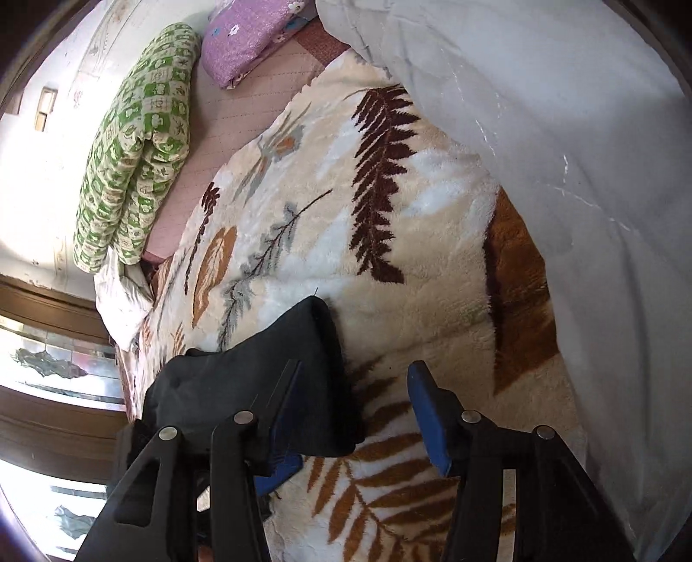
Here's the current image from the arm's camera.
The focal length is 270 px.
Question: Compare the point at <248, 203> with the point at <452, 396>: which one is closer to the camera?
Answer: the point at <452, 396>

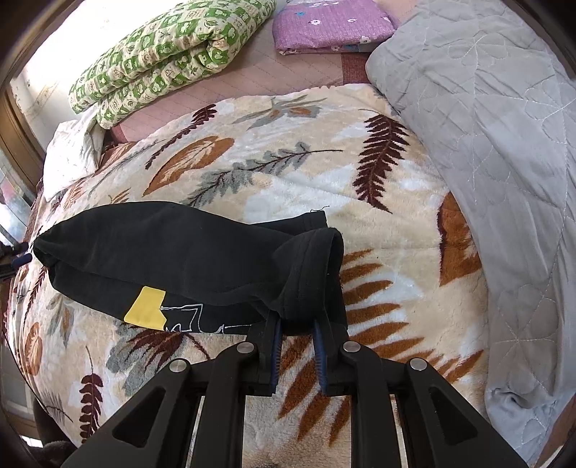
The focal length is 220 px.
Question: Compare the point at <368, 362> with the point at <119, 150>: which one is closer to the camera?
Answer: the point at <368, 362>

